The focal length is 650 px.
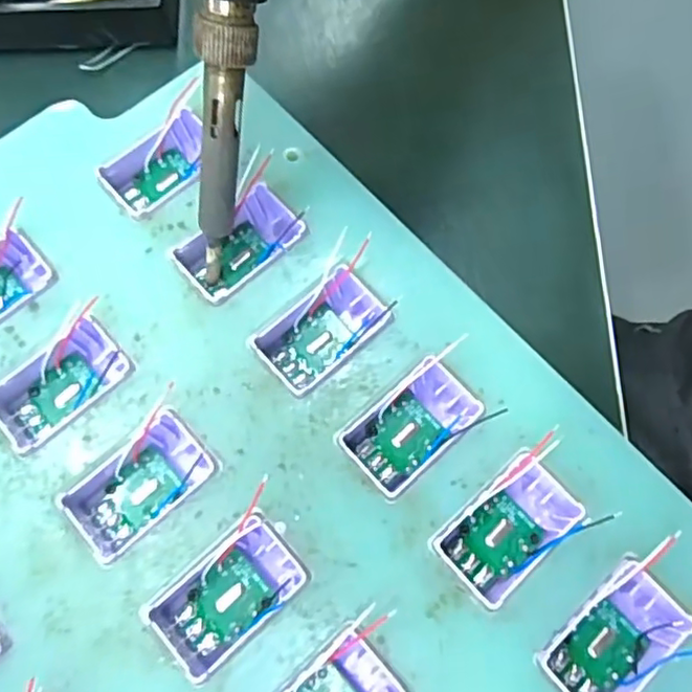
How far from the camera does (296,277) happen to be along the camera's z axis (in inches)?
6.55

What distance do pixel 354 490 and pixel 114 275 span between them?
8.1 cm

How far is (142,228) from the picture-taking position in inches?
6.77

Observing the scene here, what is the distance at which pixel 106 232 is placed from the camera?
17.2cm

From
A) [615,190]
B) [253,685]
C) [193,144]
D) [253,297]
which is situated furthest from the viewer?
[615,190]

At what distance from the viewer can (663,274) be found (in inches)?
40.40

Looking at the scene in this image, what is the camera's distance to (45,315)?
16.5 cm

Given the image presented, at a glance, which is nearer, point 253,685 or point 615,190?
point 253,685

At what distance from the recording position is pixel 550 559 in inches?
5.65

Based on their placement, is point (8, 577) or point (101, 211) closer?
point (8, 577)

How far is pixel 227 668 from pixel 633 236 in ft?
3.576

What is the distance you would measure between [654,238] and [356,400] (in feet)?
3.452

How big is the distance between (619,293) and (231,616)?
1.004 meters

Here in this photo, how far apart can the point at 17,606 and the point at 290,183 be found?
11.8 centimetres

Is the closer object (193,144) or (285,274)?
(285,274)

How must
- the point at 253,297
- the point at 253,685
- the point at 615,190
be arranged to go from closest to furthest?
the point at 253,685, the point at 253,297, the point at 615,190

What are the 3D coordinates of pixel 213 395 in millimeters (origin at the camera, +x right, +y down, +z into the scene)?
(-31, 12, 157)

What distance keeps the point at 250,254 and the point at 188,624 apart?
9.2 centimetres

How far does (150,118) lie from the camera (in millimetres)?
182

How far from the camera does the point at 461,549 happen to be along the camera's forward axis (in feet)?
0.500

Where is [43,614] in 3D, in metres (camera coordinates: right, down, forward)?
(-0.064, 0.057, 0.143)

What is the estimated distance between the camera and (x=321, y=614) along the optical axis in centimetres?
14.2

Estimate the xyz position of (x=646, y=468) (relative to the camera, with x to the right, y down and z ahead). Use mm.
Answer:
(70, 29, 149)
